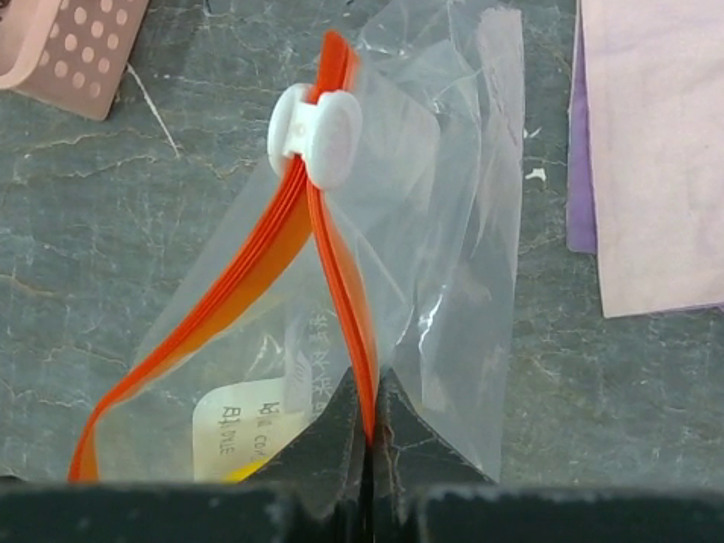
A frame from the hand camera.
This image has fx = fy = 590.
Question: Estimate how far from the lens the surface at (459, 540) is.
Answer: about 1.2 inches

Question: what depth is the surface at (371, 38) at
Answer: about 13.6 inches

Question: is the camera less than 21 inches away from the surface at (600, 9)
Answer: yes

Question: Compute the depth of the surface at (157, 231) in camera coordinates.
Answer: about 14.2 inches

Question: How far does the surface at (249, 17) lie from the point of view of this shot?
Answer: about 14.1 inches

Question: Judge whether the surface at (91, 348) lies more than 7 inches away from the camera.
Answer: yes

